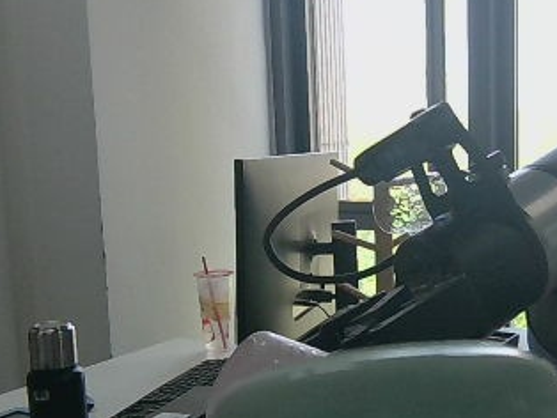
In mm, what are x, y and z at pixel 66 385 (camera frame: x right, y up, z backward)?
(-270, -227, -1077)

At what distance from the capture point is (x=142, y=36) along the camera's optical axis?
2820 mm

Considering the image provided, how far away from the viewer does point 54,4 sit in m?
2.643

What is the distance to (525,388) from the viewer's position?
0.366 ft

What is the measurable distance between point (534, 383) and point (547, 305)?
42.0 centimetres

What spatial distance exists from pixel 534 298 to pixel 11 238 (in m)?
2.559

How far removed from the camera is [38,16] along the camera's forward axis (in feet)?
8.770

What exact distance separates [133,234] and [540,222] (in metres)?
2.410

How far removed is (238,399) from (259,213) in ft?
3.566

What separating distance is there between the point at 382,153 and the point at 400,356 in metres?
0.373

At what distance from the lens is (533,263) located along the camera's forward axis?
0.443m

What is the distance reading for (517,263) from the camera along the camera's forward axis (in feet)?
1.451

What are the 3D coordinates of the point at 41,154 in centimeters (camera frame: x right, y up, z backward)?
(-74.3, 16.8, -272.2)

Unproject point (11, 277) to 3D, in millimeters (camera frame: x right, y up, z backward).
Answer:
(-871, -228, -2808)

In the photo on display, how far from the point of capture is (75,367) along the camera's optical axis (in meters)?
1.100

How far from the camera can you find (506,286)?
0.442 metres

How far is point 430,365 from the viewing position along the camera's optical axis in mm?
113

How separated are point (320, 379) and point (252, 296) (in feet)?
3.547
